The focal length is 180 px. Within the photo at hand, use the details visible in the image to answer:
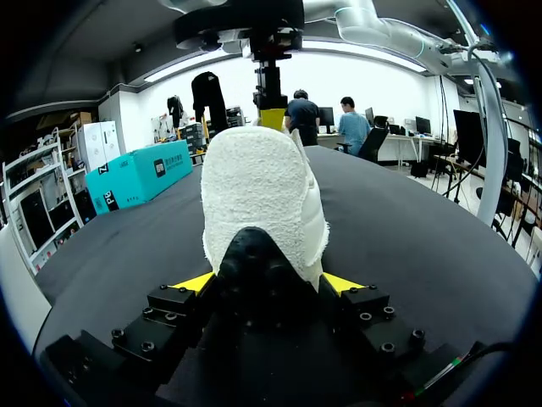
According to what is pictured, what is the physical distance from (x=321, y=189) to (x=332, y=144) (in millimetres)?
2715

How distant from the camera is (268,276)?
0.078m

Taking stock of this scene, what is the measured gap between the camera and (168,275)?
158 millimetres

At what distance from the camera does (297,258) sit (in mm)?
84

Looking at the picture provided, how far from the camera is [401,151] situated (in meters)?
3.094

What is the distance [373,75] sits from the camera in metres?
2.462

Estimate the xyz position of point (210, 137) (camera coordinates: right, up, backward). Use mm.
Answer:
(-965, 1147, -2662)

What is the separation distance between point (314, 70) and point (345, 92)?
72.0 cm

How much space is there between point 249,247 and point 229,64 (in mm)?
3668

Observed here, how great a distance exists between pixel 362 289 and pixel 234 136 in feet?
0.315

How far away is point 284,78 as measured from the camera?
2.623 m

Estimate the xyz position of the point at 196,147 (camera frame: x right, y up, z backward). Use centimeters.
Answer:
(-121.0, 99.9, -269.7)

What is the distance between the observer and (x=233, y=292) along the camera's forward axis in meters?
0.079

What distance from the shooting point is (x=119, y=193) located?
1.314 feet

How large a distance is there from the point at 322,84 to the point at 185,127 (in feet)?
8.404

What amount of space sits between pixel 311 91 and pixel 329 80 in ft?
1.547

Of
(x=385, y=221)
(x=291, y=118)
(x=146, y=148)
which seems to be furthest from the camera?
(x=291, y=118)

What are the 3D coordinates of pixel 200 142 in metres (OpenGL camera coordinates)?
(-1.140, 1.072, -2.661)

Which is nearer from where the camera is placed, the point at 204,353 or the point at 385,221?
the point at 204,353

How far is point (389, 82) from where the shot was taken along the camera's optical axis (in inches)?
97.86

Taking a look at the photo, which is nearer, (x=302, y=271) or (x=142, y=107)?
(x=302, y=271)

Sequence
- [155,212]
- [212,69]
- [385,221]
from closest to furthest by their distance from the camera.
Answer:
[385,221] → [155,212] → [212,69]

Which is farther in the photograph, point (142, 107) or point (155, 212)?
point (142, 107)
